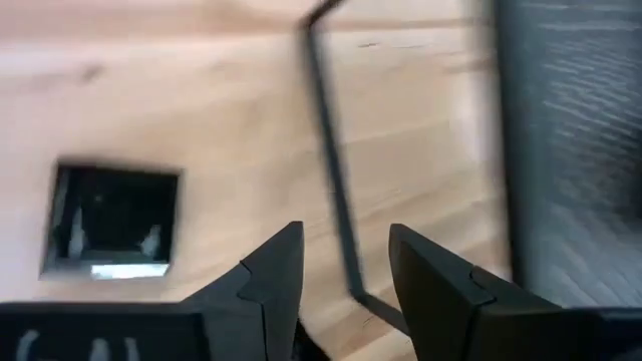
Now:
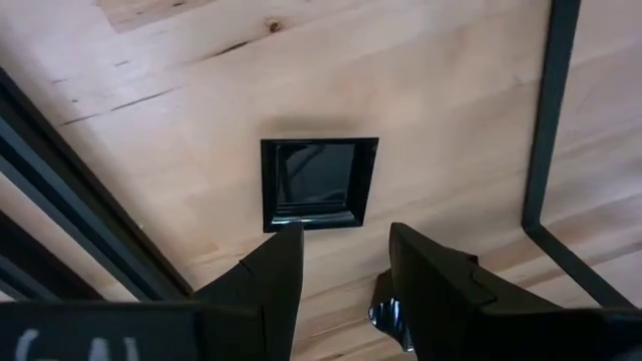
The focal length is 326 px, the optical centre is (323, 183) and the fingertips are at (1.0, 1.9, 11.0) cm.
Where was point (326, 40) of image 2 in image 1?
[137, 91]
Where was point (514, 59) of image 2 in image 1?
[298, 133]
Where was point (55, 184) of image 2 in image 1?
out of view
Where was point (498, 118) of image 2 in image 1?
[297, 179]
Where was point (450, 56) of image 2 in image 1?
[248, 124]
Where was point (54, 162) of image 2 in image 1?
out of view
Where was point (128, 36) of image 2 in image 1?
out of view
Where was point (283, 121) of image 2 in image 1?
[89, 154]
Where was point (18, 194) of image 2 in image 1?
out of view
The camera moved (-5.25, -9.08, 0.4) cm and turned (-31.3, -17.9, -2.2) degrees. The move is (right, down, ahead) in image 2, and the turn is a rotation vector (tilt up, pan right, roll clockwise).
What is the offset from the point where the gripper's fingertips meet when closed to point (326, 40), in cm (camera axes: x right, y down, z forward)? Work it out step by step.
In image 1: (137, 91)
Lens distortion: small
Corrected for the turn = (137, 91) rotated by (31.3, 17.9, 2.2) degrees = (222, -139)
Disparity in y = -139 − 40 = -179 px
Pixels from centre = -139 − 183 = -322 px
Depth = (focal length × move down − pixels from centre × move ahead) ÷ disparity = (326 × (-9.08) − (-322) × 0.4) ÷ (-179) = (-2960.08 − (-128.8)) ÷ (-179) = -2831.28 ÷ (-179) = 15.8 cm
Right of the camera = (x − centre x) × depth ÷ focal length = (326 − 323) × 15.8 ÷ 326 = 0.1 cm
Down from the camera = (y − centre y) × depth ÷ focal length = (40 − 183) × 15.8 ÷ 326 = -6.9 cm
Offset = (right, down, depth) − fingertips = (0.1, -6.9, 15.8) − (1.0, 1.9, 11.0) = (-0.9, -8.8, 4.8) cm
Between the fingers? no
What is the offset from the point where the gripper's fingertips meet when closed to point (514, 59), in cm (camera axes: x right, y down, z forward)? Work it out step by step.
In image 1: (298, 133)
Lens distortion: small
Corrected for the turn = (298, 133) rotated by (31.3, 17.9, 2.2) degrees = (419, -97)
Disparity in y = -97 − 59 = -156 px
Pixels from centre = -97 − 183 = -280 px
Depth = (focal length × move down − pixels from centre × move ahead) ÷ disparity = (326 × (-9.08) − (-280) × 0.4) ÷ (-156) = (-2960.08 − (-112)) ÷ (-156) = -2848.08 ÷ (-156) = 18.3 cm
Right of the camera ≈ 10.9 cm
Down from the camera ≈ -7.0 cm
Offset = (right, down, depth) − fingertips = (10.9, -7.0, 18.3) − (1.0, 1.9, 11.0) = (9.9, -8.9, 7.3) cm
Between the fingers? no
